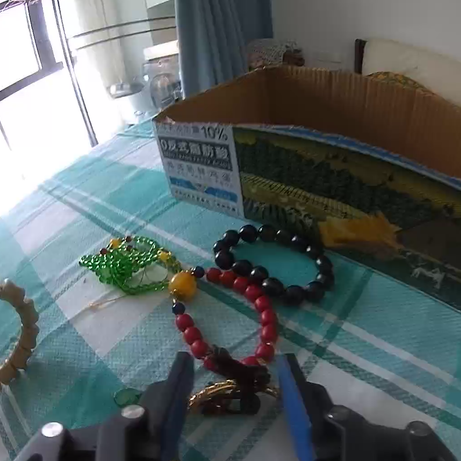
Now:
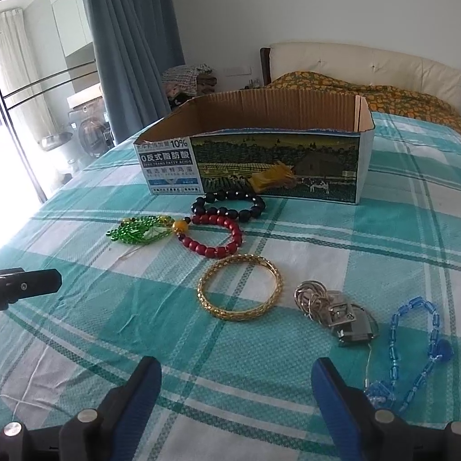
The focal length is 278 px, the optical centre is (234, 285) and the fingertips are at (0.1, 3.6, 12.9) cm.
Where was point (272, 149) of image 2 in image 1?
[374, 188]
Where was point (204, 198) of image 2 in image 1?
[239, 233]
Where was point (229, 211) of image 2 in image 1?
[270, 281]
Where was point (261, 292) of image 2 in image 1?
out of view
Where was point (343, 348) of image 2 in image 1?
out of view
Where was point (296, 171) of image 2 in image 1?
[402, 239]
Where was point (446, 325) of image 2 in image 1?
out of view
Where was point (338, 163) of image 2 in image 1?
out of view
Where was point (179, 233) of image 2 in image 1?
[177, 300]
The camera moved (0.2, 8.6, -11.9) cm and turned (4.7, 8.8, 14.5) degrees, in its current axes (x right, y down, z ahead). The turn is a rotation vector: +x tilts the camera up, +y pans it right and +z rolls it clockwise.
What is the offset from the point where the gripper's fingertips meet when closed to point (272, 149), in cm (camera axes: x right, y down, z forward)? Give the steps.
Match in image 1: (374, 188)
Lens distortion: too large to triangulate
Estimated depth ≈ 26.2 cm
Right of the camera ≈ 3.9 cm
Down from the camera ≈ -14.2 cm
Offset = (right, down, depth) - fingertips = (3.9, -14.2, 26.2) - (0.1, 3.6, 12.9) = (3.8, -17.8, 13.3) cm
Would the fingertips close on that exact spot? no
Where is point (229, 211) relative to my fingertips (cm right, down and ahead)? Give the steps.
Match in image 1: (270, 281)
Lens distortion: small
Without the rotation = (270, 281) rotated by (-4.7, -8.8, -14.5) degrees = (228, 300)
Parallax in y = 300 - 211 = 89 px
Pixels from centre = 300 - 285 = 15 px
Depth = (focal length × move down - pixels from centre × move ahead) / parallax = (278 × 8.6 - 15 × (-11.9)) / 89 = (2390.8 - (-178.5)) / 89 = 2569.3 / 89 = 28.9 cm
Right of the camera ≈ -0.6 cm
Down from the camera ≈ -7.9 cm
Offset = (right, down, depth) - fingertips = (-0.6, -7.9, 28.9) - (0.1, 3.6, 12.9) = (-0.7, -11.5, 16.0) cm
Would the fingertips close on that exact spot? no
